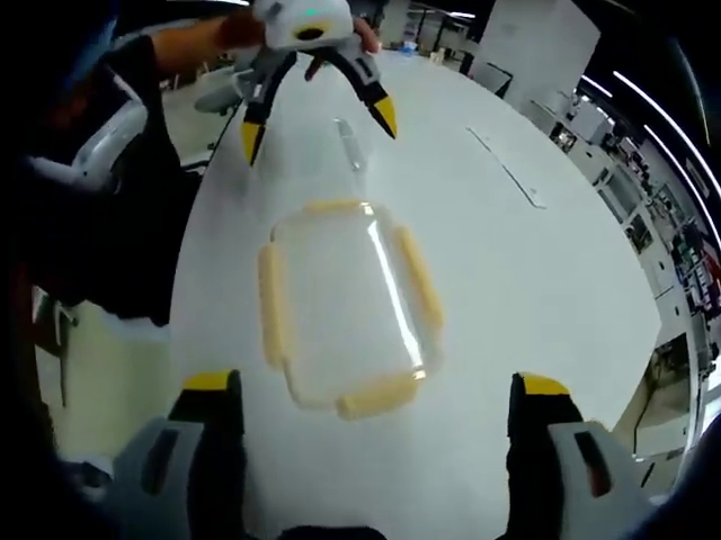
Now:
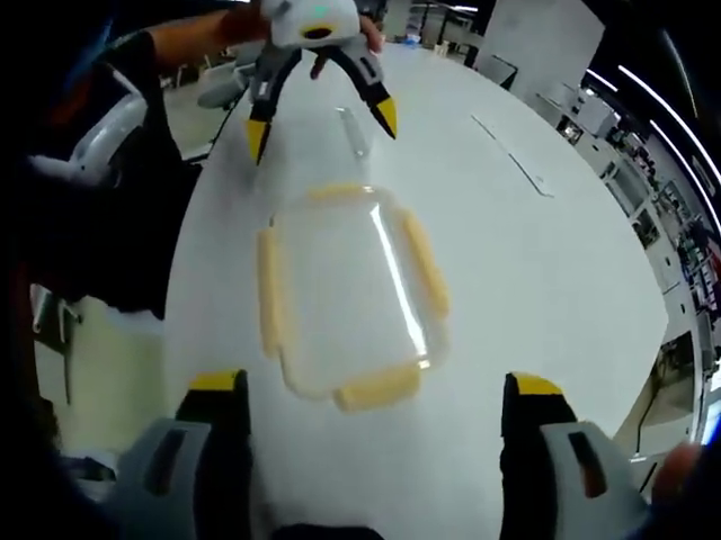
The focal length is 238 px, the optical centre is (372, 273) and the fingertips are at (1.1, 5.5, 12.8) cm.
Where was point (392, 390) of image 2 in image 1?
[389, 398]
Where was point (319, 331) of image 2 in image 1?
[320, 343]
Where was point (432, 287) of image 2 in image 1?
[427, 302]
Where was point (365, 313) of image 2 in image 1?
[363, 326]
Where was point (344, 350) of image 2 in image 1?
[343, 361]
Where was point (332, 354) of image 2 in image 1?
[333, 365]
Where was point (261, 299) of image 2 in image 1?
[264, 312]
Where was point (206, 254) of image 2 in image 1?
[208, 264]
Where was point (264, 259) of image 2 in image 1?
[265, 273]
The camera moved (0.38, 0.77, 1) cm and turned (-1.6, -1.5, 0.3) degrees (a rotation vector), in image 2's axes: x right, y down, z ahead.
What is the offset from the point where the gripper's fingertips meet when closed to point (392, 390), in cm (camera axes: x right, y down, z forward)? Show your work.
Same point in image 1: (389, 398)
Lens distortion: small
Without the rotation = (389, 398) rotated by (1.6, 1.5, -0.3) degrees = (396, 390)
Disparity in x = 396 − 392 = 4 px, too small to triangulate
Depth ≈ 17.5 cm
Right of the camera ≈ 1.6 cm
Down from the camera ≈ 9.4 cm
From the fingertips = (right, down, depth) − fingertips = (1.6, 9.4, 17.5) − (1.1, 5.5, 12.8) = (0.5, 3.9, 4.7) cm
If I closed now, would that point be between the fingertips? no
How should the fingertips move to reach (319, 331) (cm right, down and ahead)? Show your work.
Same point in image 1: (320, 343)
Lens distortion: small
Without the rotation = (320, 343) rotated by (1.6, 1.5, -0.3) degrees = (327, 336)
Disparity in x = 327 − 319 = 8 px, too small to triangulate
Depth ≈ 19.0 cm
Right of the camera ≈ -4.5 cm
Down from the camera ≈ 4.8 cm
From the fingertips = (right, down, depth) − fingertips = (-4.5, 4.8, 19.0) − (1.1, 5.5, 12.8) = (-5.6, -0.7, 6.2) cm
If I closed now, would that point be between the fingertips? no
